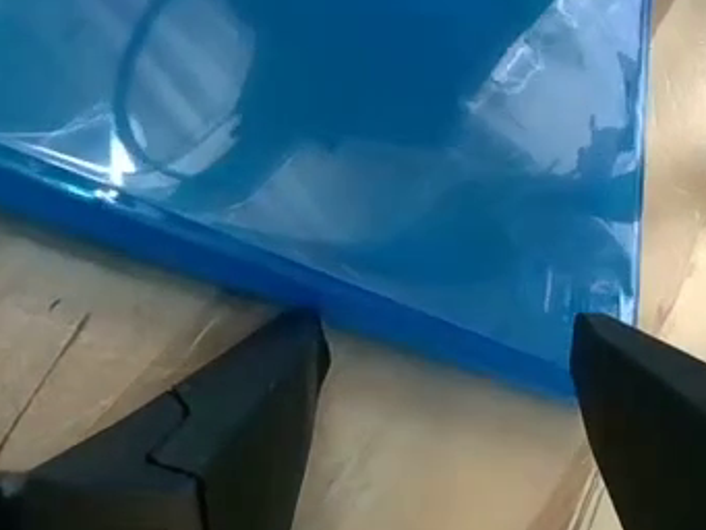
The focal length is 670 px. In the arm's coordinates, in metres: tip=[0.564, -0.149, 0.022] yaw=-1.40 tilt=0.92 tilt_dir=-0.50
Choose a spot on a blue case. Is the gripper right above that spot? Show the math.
Blue case: at (282, 75)
Where the gripper would land: (455, 344)
Error right in the picture ≈ -0.033 m
Error up in the picture ≈ 0.039 m
Picture right, in the arm's axes = (cos(yaw), sin(yaw)) = (cos(-1.40), sin(-1.40)) = (0.170, -0.985)
Picture up, in the arm's axes = (-sin(yaw), cos(yaw)) = (0.985, 0.170)
Move = error right · picture right + error up · picture up = -0.033 · (0.170, -0.985) + 0.039 · (0.985, 0.170) = (0.033, 0.039) m
New position = tip + move = (0.564, -0.149) + (0.033, 0.039) = (0.597, -0.110) m
Distance to move = √(0.033² + 0.039²) = 0.051 m
Lined up (within 0.02 m)? 0.051 ≥ 0.02, so no
